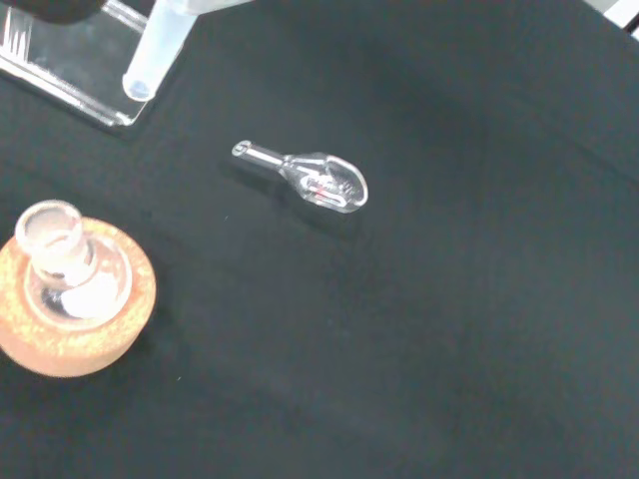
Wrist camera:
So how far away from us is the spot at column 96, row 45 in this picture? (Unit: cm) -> 42.8 centimeters
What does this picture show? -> It shows some clear glassware on a dark surface, including a flask resting in a cork ring.
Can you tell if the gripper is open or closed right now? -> Not clear from this view
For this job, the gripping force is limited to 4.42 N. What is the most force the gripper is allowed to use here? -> 4.42 N
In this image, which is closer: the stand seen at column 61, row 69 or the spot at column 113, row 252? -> The spot at column 113, row 252
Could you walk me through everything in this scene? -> A small clear glass piece with a narrow neck and a rounded bulb lies on a dark surface near the middle. To the left, a clear glass flask sits in a round cork ring. At the top left there is part of a clear, flat-sided container and a translucent whitish tip reaching into view.
